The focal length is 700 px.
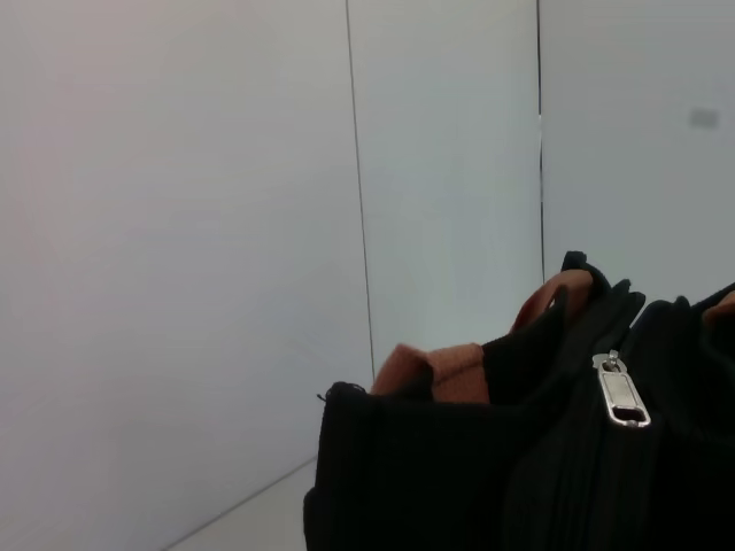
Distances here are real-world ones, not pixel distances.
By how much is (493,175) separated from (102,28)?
1.801 feet

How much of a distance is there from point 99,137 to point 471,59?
1.612 feet

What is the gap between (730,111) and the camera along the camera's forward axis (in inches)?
33.59

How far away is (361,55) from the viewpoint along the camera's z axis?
610 millimetres

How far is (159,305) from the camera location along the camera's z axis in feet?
1.50

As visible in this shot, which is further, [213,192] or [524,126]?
[524,126]

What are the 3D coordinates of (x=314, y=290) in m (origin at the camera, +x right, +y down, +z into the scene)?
(-0.038, 0.011, 0.584)

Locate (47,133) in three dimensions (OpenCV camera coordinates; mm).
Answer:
(-171, -79, 386)

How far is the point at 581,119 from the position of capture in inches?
37.05

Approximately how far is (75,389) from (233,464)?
0.499 feet

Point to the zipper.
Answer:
(621, 393)

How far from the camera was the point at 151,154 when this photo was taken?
0.44m

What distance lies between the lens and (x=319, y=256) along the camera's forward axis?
0.58 metres

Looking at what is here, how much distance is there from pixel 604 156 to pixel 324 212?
51.2cm

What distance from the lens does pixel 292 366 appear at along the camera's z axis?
1.870 feet

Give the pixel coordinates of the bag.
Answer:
(461, 482)

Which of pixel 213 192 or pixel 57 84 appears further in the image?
pixel 213 192

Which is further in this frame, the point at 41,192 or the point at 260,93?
the point at 260,93

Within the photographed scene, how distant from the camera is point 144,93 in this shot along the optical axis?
17.02 inches
